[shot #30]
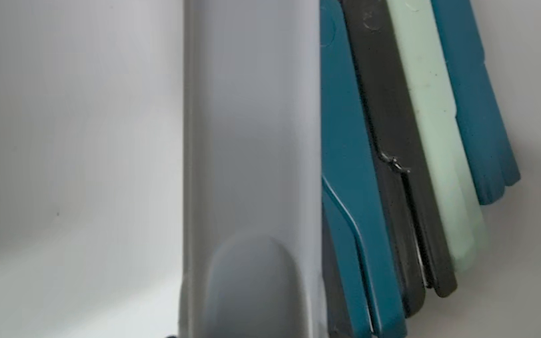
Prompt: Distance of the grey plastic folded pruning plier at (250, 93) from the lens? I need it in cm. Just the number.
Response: 7.0

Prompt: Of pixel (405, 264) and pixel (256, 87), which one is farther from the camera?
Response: pixel (405, 264)

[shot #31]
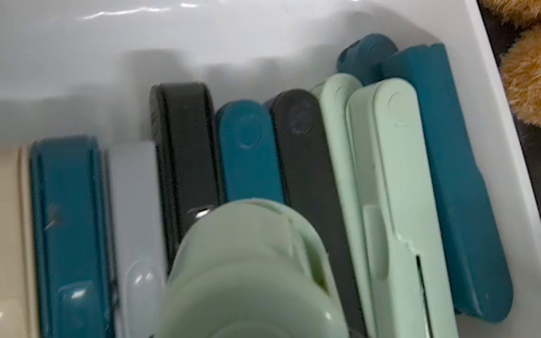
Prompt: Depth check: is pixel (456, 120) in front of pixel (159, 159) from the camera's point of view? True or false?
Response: False

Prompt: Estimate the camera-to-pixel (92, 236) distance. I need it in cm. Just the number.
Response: 18.8

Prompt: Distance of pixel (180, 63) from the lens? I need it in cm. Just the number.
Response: 24.0

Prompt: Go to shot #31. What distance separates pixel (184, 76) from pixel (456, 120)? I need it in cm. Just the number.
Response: 15.1

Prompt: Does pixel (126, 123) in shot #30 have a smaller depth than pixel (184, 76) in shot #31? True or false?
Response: True

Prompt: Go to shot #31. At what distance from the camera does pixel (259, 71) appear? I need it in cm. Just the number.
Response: 26.0

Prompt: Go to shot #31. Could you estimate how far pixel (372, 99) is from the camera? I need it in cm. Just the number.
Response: 22.5

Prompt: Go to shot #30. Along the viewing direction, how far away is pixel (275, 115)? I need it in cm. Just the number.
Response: 7.0

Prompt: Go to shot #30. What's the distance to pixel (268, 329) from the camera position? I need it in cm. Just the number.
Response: 7.1

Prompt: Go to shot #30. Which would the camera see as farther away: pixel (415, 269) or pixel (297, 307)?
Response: pixel (415, 269)

